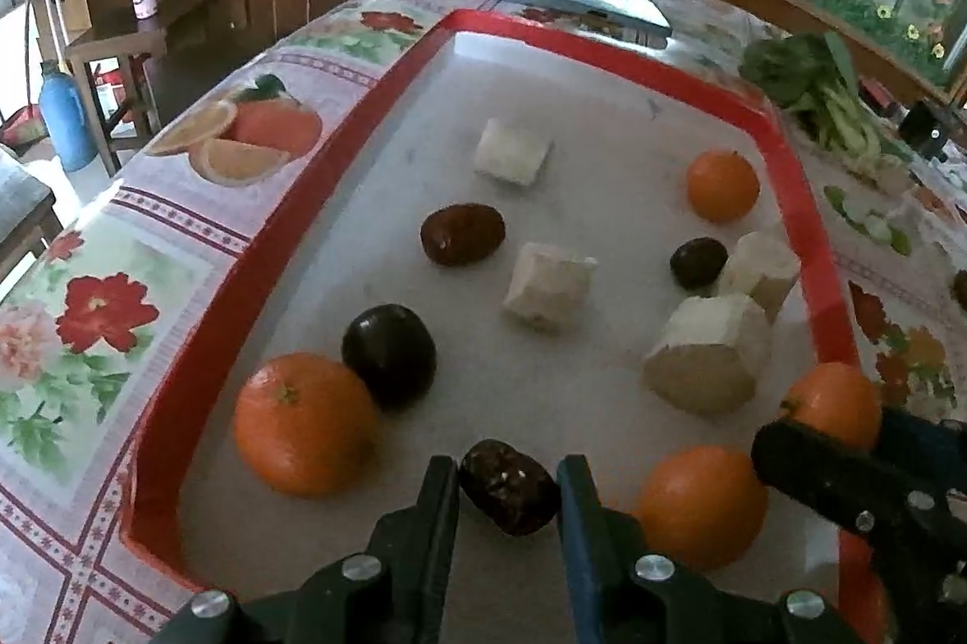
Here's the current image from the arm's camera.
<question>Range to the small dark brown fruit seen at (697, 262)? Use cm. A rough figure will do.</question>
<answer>18 cm</answer>
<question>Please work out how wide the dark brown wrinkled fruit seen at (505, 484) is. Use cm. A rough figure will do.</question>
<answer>2 cm</answer>
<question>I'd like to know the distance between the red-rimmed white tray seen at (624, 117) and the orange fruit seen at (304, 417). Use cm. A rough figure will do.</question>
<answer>23 cm</answer>
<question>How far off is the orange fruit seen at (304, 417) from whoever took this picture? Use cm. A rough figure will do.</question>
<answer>10 cm</answer>
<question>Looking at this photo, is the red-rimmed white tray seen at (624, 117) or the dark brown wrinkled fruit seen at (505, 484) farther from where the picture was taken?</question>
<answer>the red-rimmed white tray</answer>
